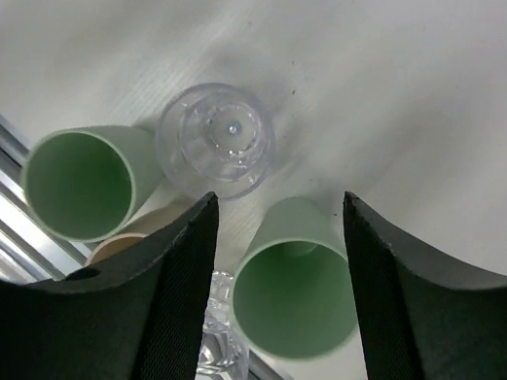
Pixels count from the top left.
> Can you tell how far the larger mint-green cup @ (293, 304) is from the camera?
11.6 in from the camera.
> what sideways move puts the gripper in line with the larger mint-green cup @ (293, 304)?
Close to 0.4 in to the right.
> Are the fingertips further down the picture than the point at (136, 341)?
No.
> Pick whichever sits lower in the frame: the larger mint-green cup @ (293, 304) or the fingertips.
The larger mint-green cup @ (293, 304) is lower in the frame.
